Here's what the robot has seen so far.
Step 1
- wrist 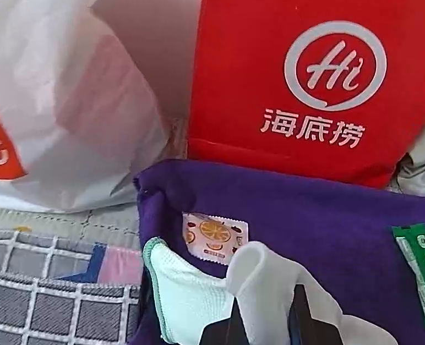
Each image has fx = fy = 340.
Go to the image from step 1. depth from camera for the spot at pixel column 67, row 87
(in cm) approx. 19.3 centimetres
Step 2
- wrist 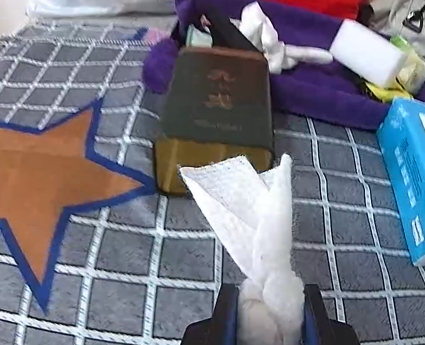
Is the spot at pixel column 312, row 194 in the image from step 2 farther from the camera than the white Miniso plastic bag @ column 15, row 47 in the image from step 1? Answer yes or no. yes
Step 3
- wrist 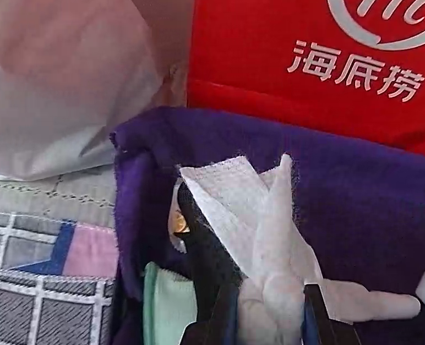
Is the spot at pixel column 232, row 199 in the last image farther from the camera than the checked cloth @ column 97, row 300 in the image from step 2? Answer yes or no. no
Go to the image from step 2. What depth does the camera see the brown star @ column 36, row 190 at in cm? approx. 24.2 centimetres
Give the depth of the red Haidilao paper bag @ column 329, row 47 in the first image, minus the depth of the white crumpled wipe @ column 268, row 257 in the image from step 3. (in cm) 12.3 centimetres
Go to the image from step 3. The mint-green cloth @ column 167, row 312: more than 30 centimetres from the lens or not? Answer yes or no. no
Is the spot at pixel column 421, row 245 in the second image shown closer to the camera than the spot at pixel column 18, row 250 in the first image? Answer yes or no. yes
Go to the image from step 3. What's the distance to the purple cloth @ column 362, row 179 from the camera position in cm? approx. 25.1 centimetres
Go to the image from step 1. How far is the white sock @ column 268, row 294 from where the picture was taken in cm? approx. 9.1 centimetres
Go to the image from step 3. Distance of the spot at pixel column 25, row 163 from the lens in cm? approx. 20.1 centimetres
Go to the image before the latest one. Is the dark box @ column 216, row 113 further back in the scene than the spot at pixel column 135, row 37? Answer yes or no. no
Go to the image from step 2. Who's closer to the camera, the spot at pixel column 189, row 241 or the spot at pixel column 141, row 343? the spot at pixel column 141, row 343
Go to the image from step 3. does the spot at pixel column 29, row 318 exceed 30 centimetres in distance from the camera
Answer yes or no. no
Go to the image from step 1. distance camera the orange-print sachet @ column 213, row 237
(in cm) approx. 29.2 centimetres
